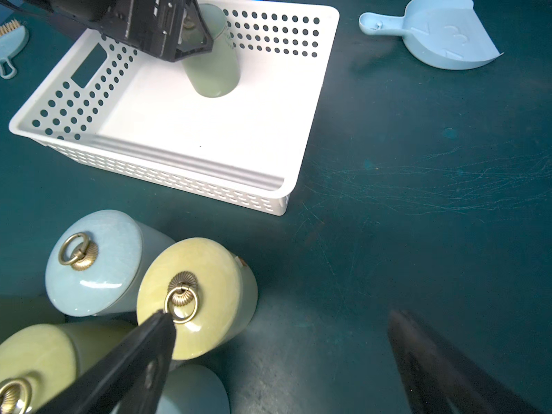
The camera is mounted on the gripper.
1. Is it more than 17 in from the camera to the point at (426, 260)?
no
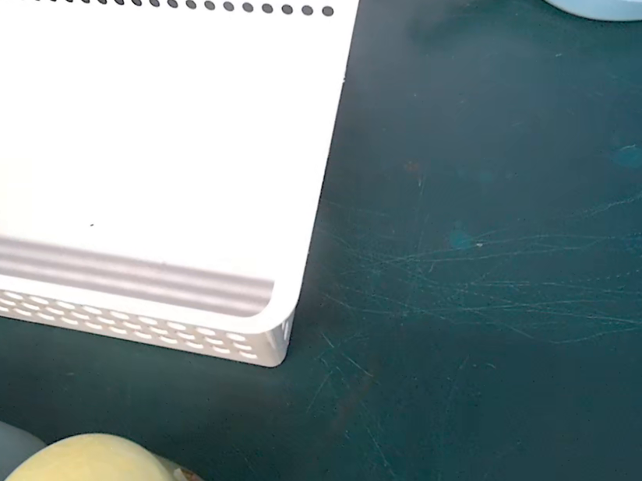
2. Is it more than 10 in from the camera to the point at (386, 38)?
yes
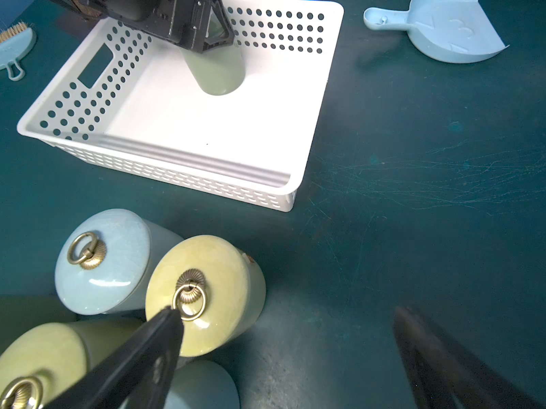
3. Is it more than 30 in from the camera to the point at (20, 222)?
no
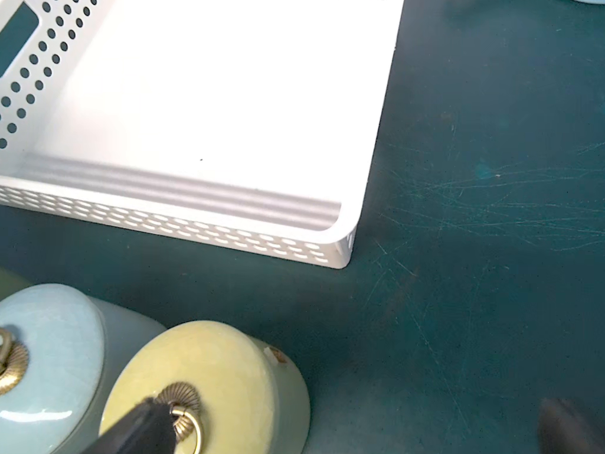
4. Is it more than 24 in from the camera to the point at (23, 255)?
no
